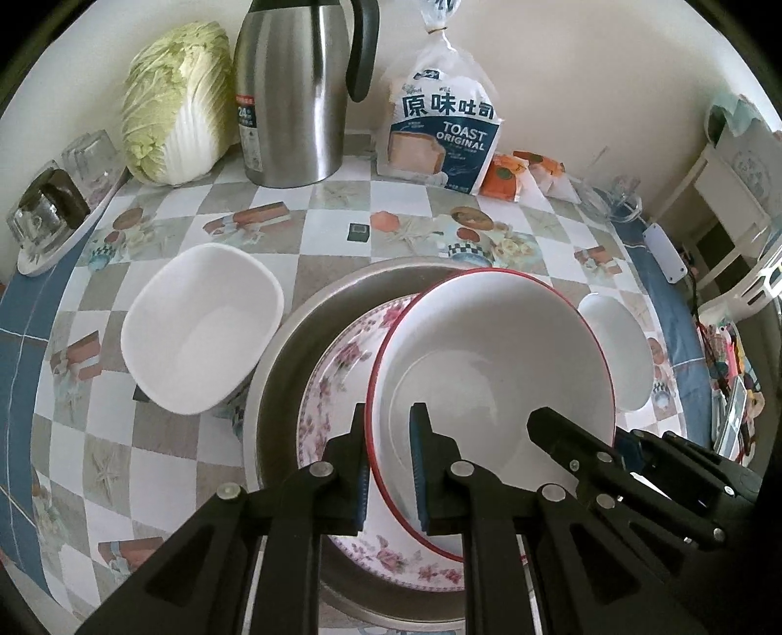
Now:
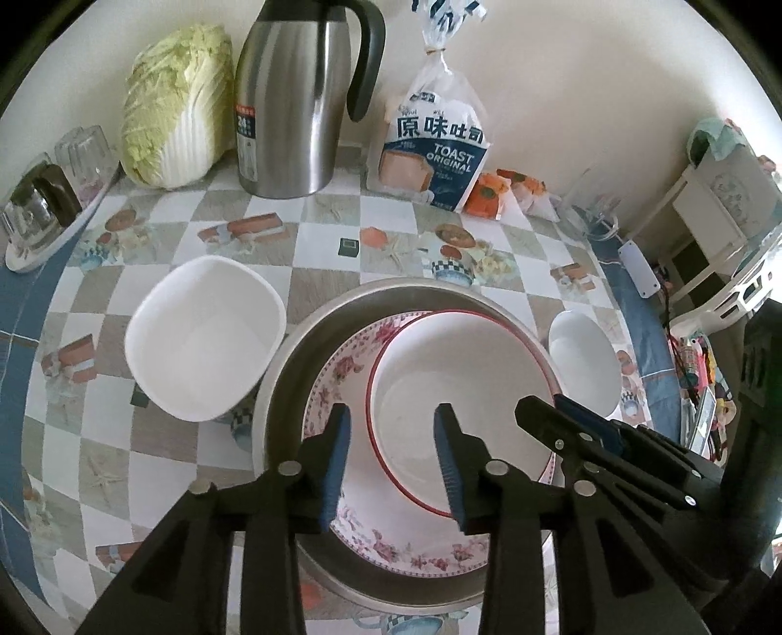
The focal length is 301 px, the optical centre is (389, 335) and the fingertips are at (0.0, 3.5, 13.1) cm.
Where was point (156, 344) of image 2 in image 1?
[153, 337]
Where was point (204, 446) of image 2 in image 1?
[204, 442]
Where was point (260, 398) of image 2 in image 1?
[253, 388]
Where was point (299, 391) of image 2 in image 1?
[296, 382]
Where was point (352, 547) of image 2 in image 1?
[351, 556]
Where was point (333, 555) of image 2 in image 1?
[333, 563]
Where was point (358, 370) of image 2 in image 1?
[364, 358]
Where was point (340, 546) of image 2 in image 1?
[339, 554]
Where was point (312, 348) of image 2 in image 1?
[311, 335]
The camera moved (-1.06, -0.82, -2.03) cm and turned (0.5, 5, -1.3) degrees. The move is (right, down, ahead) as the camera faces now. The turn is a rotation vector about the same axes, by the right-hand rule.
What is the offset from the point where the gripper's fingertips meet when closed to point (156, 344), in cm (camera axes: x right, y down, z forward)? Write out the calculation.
Same point in image 1: (153, 337)
Lens distortion: too large to triangulate
Depth by eye ≈ 17.0 cm
Right of the camera ≈ -16.9 cm
Down from the camera ≈ 0.7 cm
From the fingertips = (right, down, depth) − fingertips = (-16.9, 0.7, 17.0) − (0.0, 3.5, 13.1) = (-16.9, -2.8, 3.9) cm
Between the fingers? no
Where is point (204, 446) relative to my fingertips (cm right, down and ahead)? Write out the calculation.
Same point in image 1: (204, 442)
Lens distortion: significant, but it mostly cancels in the depth
Corrected for the turn = (204, 442) rotated by (-0.5, -5, 1.3) degrees = (162, 447)
Disparity in x = 162 − 204 = -42 px
Pixels from centre = 162 − 389 = -227 px
Depth = (focal length × move right − pixels from centre × move ahead) / disparity = (301 × (-1.06) − (-227) × (-2.03)) / (-42) = (-319.06 − 460.81) / (-42) = -779.87 / (-42) = 18.6 cm
Right of the camera ≈ -14.2 cm
Down from the camera ≈ 8.4 cm
From the fingertips = (right, down, depth) − fingertips = (-14.2, 8.4, 18.6) − (0.0, 3.5, 13.1) = (-14.2, 4.9, 5.5) cm
Between the fingers? no
